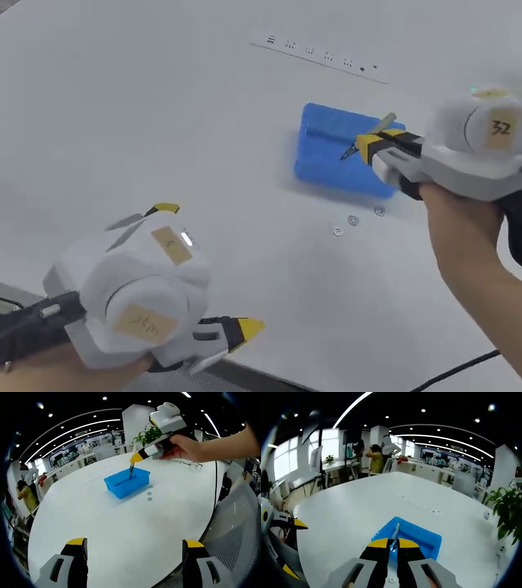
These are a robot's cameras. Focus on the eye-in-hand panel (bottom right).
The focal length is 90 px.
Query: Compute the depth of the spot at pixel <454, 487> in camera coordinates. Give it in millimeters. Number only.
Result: 1165
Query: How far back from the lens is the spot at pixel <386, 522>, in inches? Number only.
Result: 12.4
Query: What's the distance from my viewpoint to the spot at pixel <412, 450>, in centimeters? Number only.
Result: 549.9
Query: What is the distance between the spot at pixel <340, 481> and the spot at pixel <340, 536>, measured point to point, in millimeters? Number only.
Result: 2531
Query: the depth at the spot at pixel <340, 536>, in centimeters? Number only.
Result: 22.8
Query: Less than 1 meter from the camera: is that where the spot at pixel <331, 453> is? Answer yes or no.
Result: no
